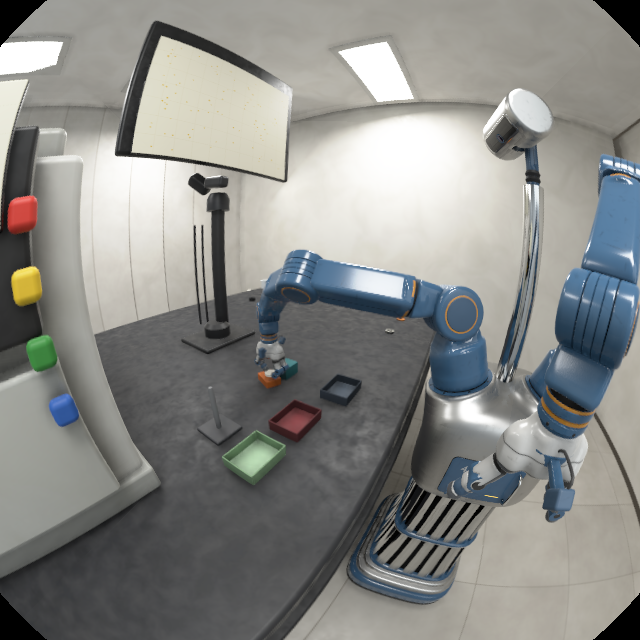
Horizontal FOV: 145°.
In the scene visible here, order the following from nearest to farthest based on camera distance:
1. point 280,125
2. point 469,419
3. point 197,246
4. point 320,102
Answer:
point 469,419 < point 280,125 < point 320,102 < point 197,246

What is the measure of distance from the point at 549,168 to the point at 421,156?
1.381m

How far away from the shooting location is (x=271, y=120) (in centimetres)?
108.7

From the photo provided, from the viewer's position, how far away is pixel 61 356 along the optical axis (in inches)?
9.96

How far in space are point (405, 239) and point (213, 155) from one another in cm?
206.4

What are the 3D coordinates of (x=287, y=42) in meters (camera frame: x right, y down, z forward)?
(-0.249, -2.126, 1.085)

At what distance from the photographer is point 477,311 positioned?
1.435ft

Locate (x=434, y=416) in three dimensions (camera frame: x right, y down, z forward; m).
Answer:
(0.239, 0.202, 0.467)

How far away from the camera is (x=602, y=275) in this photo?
10.6 centimetres

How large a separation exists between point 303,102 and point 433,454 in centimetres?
324.8

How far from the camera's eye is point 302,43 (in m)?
1.106

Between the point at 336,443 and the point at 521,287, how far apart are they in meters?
0.600

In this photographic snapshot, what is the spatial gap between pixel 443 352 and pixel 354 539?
452 millimetres

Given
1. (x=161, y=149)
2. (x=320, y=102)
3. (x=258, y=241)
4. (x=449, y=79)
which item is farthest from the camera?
(x=258, y=241)

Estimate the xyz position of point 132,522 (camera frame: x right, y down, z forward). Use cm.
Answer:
(-39.6, 42.7, 30.5)

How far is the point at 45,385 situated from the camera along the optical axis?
19.5 cm

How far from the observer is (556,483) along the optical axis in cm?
10.6

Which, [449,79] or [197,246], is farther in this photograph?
[197,246]

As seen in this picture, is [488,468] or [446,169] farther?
[446,169]

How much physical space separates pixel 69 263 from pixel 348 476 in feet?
2.301

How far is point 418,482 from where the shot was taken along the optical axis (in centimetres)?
49.6

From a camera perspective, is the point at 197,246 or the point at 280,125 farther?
the point at 197,246

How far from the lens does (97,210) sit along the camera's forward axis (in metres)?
1.707
